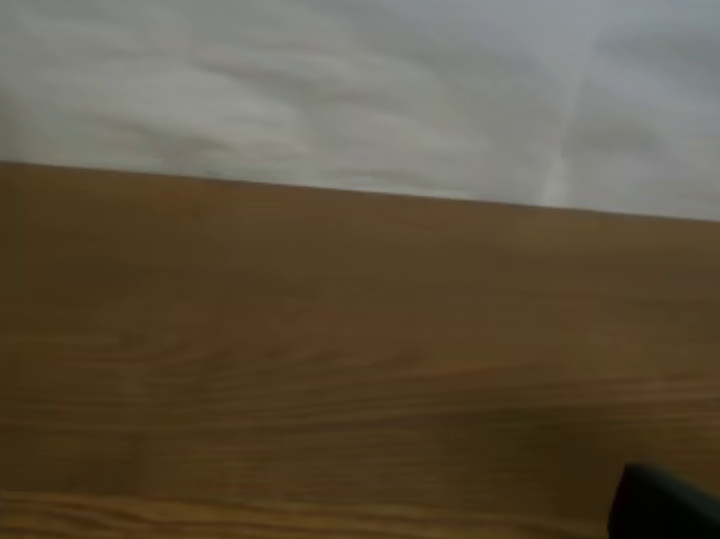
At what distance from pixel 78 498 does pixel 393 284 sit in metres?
0.281

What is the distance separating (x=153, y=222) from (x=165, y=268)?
8.0cm

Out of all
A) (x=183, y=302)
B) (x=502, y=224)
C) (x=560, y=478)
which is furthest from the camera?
(x=502, y=224)

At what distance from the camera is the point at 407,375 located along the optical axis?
406 millimetres

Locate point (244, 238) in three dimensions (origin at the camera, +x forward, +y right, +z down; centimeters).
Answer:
(53.6, -9.8, -2.6)

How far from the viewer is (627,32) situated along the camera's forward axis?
1.980 ft

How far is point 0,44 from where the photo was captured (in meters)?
0.555

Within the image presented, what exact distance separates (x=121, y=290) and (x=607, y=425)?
0.327 meters

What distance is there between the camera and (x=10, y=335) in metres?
0.383

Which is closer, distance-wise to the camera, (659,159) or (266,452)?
(266,452)

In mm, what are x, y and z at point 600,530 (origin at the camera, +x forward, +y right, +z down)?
(324, 115, 126)

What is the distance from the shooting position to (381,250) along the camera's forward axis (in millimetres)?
550

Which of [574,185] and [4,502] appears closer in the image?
[4,502]

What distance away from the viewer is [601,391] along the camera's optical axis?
0.422 meters

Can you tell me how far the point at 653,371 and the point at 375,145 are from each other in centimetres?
32.2

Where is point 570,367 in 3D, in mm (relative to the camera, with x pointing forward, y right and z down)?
(441, 137, 65)

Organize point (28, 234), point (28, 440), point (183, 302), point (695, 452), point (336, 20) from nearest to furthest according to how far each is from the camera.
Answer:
point (28, 440), point (695, 452), point (183, 302), point (28, 234), point (336, 20)

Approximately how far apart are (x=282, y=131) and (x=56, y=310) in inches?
11.56

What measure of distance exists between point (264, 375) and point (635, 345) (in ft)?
0.874

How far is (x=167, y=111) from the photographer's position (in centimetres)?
60.2

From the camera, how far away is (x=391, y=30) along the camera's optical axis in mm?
583

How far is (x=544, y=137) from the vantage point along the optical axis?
0.649m
